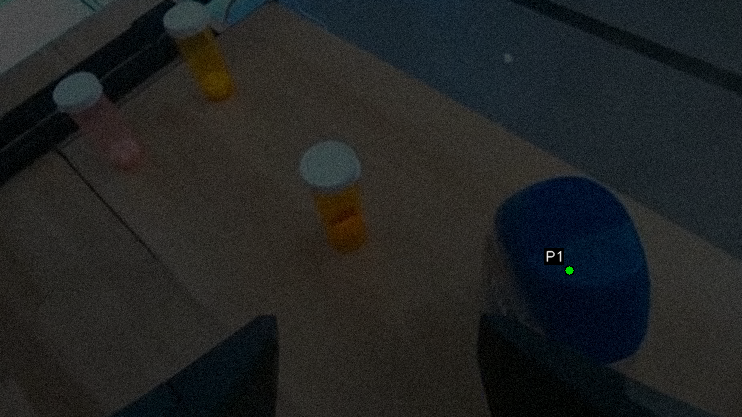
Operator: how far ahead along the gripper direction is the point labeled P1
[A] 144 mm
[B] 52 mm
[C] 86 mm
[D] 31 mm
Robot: B
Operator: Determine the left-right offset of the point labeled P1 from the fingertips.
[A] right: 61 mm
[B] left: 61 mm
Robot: A
